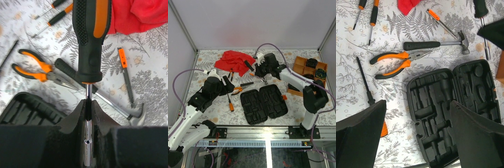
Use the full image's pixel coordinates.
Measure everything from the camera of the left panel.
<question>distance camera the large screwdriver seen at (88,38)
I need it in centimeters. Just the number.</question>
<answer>10.9</answer>
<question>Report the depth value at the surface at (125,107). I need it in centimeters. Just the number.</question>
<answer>26.6</answer>
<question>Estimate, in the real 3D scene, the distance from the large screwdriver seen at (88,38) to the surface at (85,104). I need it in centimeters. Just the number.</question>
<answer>5.7</answer>
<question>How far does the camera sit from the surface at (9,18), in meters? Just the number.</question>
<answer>0.334</answer>
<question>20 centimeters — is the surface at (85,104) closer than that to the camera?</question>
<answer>yes</answer>
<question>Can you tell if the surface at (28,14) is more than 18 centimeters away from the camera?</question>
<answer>yes</answer>
